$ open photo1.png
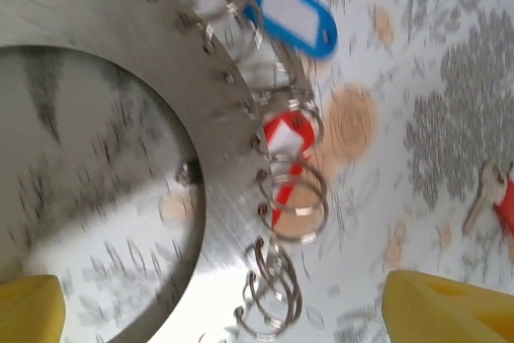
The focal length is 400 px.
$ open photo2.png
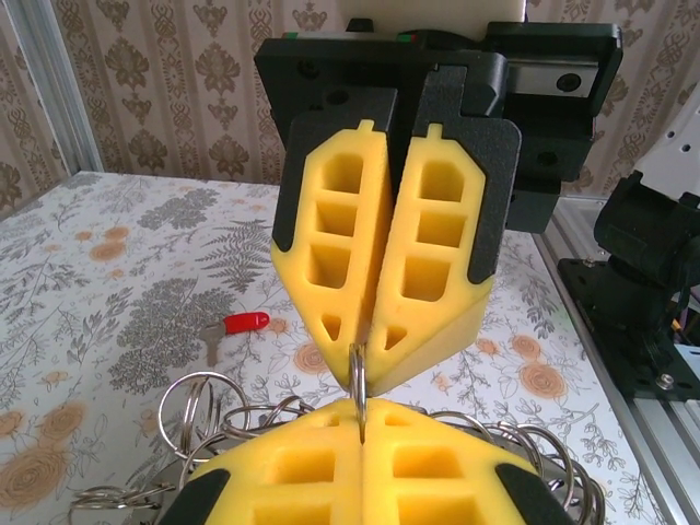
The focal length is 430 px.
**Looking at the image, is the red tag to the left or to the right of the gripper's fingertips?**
left

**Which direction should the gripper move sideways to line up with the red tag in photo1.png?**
right

